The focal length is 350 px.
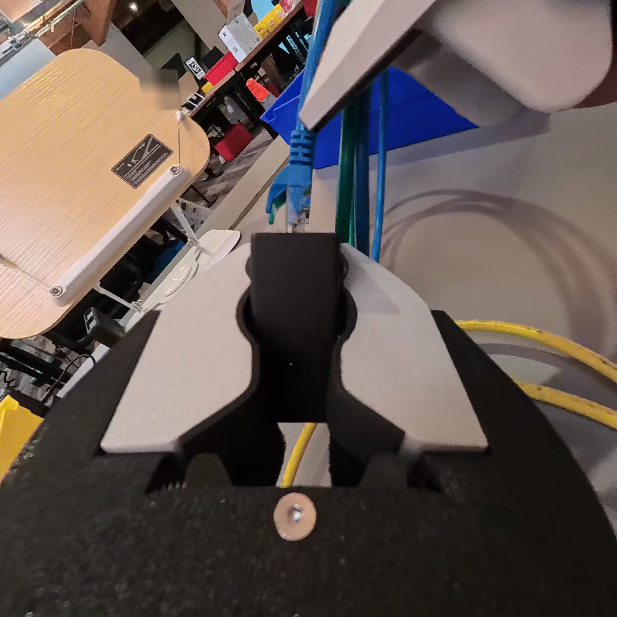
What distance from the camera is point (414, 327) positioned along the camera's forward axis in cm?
8.9

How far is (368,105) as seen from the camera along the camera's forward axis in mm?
121

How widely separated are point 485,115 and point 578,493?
0.388ft

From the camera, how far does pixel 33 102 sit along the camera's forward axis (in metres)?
0.40

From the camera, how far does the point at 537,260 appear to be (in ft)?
0.64

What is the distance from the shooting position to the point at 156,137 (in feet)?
1.40

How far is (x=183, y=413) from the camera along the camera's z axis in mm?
69

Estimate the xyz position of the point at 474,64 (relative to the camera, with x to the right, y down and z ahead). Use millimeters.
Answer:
(44, -66, 87)

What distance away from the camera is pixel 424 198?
293 mm

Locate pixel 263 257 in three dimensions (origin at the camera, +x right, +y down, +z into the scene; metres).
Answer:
(-0.012, -0.014, 0.089)

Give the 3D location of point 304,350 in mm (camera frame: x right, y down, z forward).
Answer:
(-1, 10, 95)

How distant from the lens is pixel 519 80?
0.282 ft

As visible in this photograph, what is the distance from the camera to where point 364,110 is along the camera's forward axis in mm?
121

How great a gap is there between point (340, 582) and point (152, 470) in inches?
1.34

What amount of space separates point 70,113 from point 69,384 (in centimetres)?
43.4
